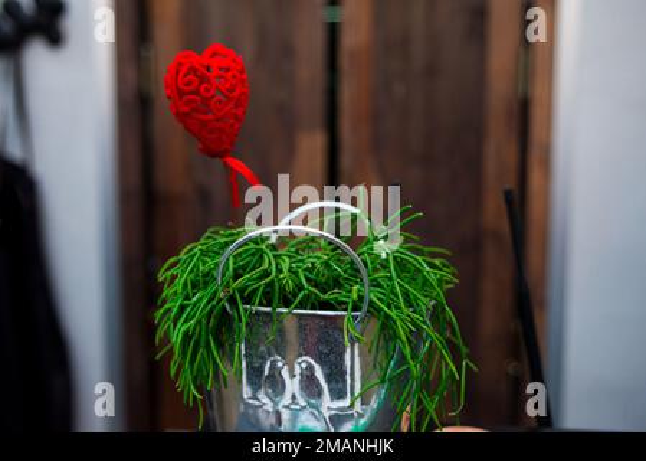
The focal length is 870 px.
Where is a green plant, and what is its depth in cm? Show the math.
Position in the image: (317, 288)
Edges: (161, 294), (458, 329)
Size in the image = sqrt((458 - 161)^2 + (329 - 294)^2) = 299 px
True size ≈ 20.5 cm
Distance from the camera = focal length * true size / size in the image = 870 * 20.5 / 299 = 59.6 cm
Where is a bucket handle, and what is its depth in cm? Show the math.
Position in the image: (311, 232)
Edges: (233, 242), (367, 274)
Size in the image = sqrt((367 - 233)^2 + (274 - 242)^2) = 138 px
True size ≈ 8.6 cm
Distance from the camera = focal length * true size / size in the image = 870 * 8.6 / 138 = 54.2 cm
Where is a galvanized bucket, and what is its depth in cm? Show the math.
Position in the image: (304, 368)
Edges: (278, 431), (350, 248)
Size in the image = sqrt((350 - 278)^2 + (431 - 248)^2) = 197 px
True size ≈ 12.8 cm
Distance from the camera = focal length * true size / size in the image = 870 * 12.8 / 197 = 56.5 cm
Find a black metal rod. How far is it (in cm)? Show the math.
Position in the image: (527, 304)
Edges: (507, 189), (544, 425)
Size in the image = sqrt((544 - 507)^2 + (425 - 189)^2) = 239 px
True size ≈ 18.6 cm
Distance from the camera = focal length * true size / size in the image = 870 * 18.6 / 239 = 67.7 cm
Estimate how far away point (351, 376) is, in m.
0.564
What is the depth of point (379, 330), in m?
0.566
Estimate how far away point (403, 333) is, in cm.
56.0
